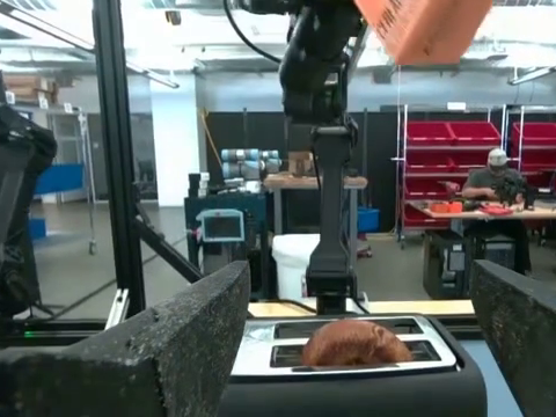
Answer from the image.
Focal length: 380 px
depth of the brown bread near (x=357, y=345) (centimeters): 28
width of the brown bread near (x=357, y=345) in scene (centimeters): 3
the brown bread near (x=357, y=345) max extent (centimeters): 8
